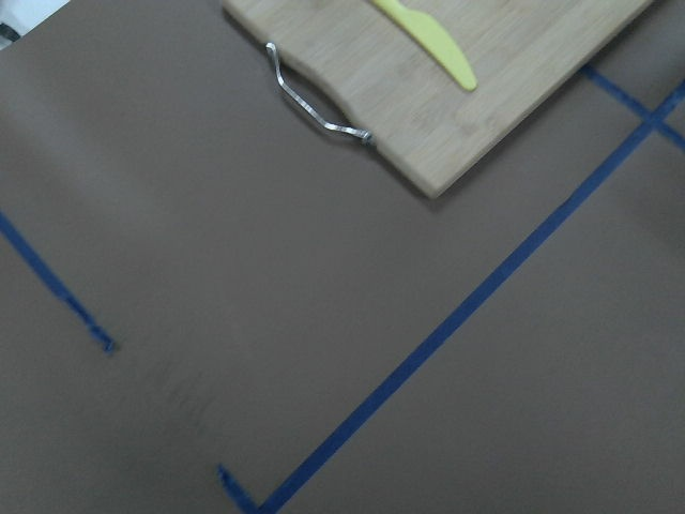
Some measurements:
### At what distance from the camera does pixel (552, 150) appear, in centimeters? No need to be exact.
38 centimeters

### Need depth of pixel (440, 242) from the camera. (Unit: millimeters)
360 millimeters

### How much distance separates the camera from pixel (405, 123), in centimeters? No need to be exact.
37 centimeters

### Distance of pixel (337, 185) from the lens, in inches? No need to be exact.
15 inches

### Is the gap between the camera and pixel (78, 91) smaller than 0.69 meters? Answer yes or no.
yes

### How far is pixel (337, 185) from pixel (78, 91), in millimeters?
223 millimeters

